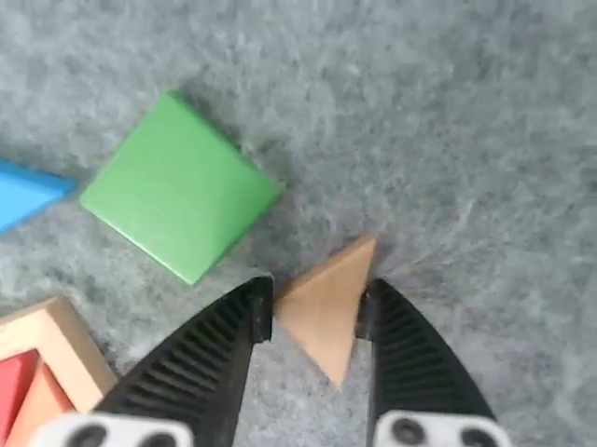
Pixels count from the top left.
Which one is more distant from the lens: the point at (383, 83) or the point at (514, 341)? Reply in plain English.
Answer: The point at (514, 341), by depth.
the camera and the point at (249, 145) more than 2.4 inches apart?
Answer: Yes
What's the 3D distance the point at (383, 83) to the tan triangle at (326, 318)? Measure in inches. No need to be exact. Reply in plain English.
Answer: 3 inches or so.
